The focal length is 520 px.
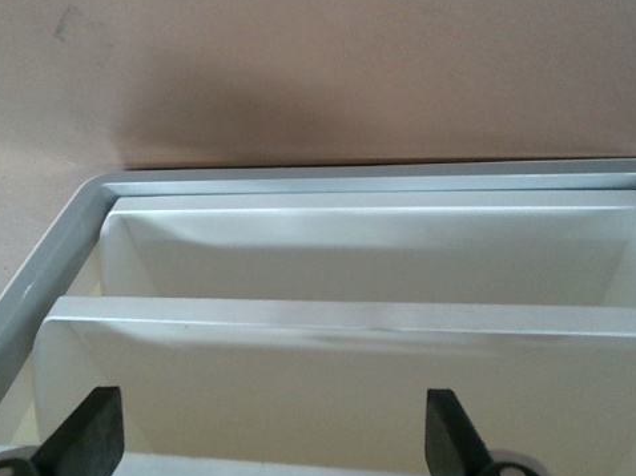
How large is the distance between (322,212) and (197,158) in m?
0.073

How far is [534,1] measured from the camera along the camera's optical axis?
19.2cm

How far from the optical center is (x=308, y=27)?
20.9 cm

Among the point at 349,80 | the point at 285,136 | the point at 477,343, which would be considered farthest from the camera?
the point at 285,136

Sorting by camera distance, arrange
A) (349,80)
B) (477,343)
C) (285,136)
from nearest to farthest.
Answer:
(477,343) < (349,80) < (285,136)

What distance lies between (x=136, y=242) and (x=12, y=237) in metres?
0.116

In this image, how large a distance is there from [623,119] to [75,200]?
25.6cm

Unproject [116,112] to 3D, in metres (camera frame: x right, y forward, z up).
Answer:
(-0.099, 0.249, 0.062)

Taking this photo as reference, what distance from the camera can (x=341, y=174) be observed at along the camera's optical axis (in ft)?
0.810

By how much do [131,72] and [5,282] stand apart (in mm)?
221

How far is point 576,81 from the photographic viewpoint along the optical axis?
212 millimetres

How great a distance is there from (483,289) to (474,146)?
0.255 ft

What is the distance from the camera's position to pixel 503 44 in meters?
0.205

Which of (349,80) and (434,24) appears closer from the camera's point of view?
(434,24)

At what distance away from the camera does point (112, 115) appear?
0.823ft

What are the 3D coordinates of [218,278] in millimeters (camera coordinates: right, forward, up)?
(-55, 288, -23)

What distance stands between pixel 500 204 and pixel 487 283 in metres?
0.054

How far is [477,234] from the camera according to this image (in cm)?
24.5

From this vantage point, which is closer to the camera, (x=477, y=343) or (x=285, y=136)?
(x=477, y=343)

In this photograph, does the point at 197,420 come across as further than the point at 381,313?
Yes

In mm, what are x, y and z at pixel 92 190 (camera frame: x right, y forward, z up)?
(-114, 258, 24)

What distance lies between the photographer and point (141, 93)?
0.789 ft

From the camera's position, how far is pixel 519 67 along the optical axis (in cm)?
21.0
